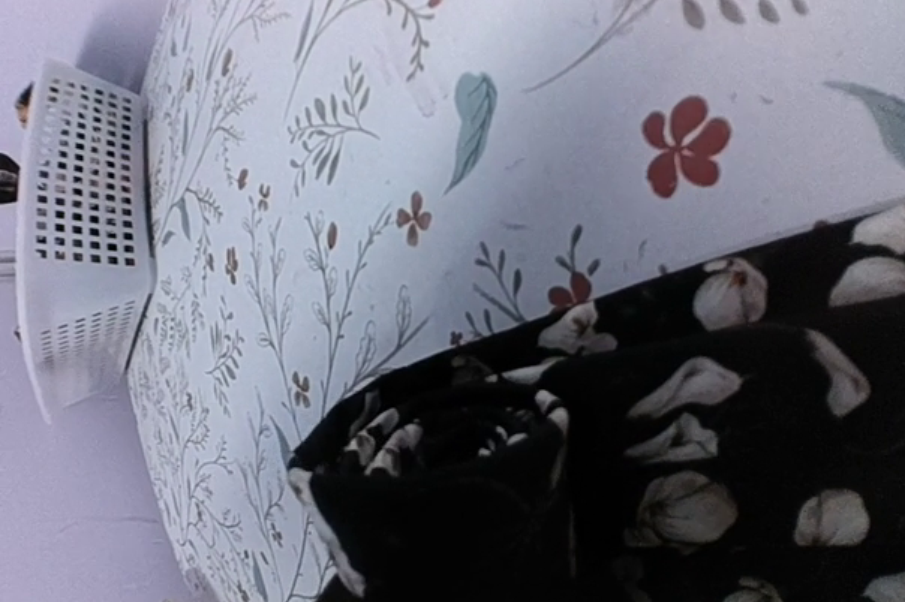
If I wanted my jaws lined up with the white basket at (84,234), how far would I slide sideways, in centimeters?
27.1cm left
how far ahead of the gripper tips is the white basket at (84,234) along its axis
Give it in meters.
roughly 0.209m
